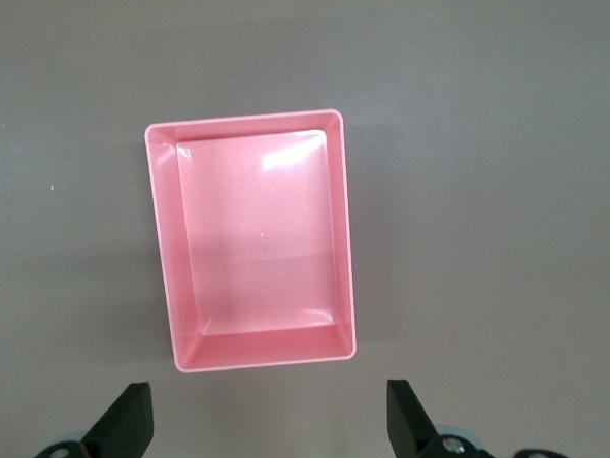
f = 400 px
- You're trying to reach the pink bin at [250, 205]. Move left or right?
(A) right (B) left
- B
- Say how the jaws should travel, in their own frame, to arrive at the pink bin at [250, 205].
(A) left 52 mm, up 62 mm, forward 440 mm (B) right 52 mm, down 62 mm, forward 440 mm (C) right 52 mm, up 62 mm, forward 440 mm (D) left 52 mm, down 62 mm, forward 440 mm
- A
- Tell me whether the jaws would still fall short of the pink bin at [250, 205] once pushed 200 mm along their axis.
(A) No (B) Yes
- B
